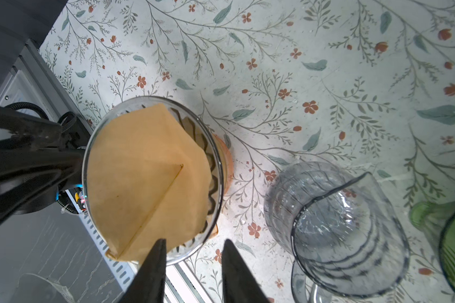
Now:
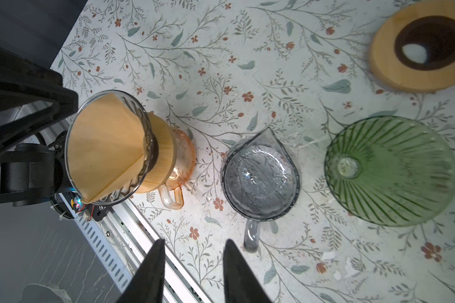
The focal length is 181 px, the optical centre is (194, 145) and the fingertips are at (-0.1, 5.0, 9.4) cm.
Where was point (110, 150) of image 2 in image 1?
[141, 170]
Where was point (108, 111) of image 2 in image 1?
[149, 124]
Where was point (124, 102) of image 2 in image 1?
[176, 116]
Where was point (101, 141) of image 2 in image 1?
[131, 159]
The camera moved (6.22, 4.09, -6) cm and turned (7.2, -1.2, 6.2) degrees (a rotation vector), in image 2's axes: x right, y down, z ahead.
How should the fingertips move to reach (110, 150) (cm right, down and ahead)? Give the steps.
In image 1: (141, 170)
Lens distortion: small
With the camera's turn undone = (141, 170) rotated by (-7.2, 1.2, -6.2) degrees = (148, 199)
Shift in y = 199 - 150 = 49 px
Pixels from centre = 199 - 145 = 54 px
Depth = (focal length * move down - pixels from centre * move ahead) / shift = (181 * 4.09 - 54 * (-6)) / 49 = (740.29 - (-324)) / 49 = 1064.29 / 49 = 21.7 cm
Right of the camera = (x - centre x) * depth / focal length = (110 - 194) * 21.7 / 181 = -10.1 cm
Down from the camera = (y - centre y) * depth / focal length = (150 - 145) * 21.7 / 181 = 0.6 cm
Offset = (right, down, depth) - fingertips = (-10.1, 0.6, 21.7) - (-0.1, 5.0, 9.4) = (-10.0, -4.4, 12.3) cm
Between the fingers? no
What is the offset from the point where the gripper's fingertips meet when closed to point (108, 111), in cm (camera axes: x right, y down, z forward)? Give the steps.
In image 1: (149, 124)
Lens distortion: small
With the camera's turn undone = (149, 124) rotated by (-7.2, 1.2, -6.2) degrees = (152, 152)
Shift in x = 152 - 108 = 44 px
Pixels from centre = 152 - 194 = -42 px
Depth = (focal length * move right - pixels from centre * move ahead) / shift = (181 * 6.22 - (-42) * (-6)) / 44 = (1125.82 - 252) / 44 = 873.82 / 44 = 19.9 cm
Right of the camera: about -9.5 cm
Down from the camera: about -3.6 cm
Offset = (right, down, depth) - fingertips = (-9.5, -3.6, 19.9) - (-0.1, 5.0, 9.4) = (-9.4, -8.6, 10.5) cm
Between the fingers? no
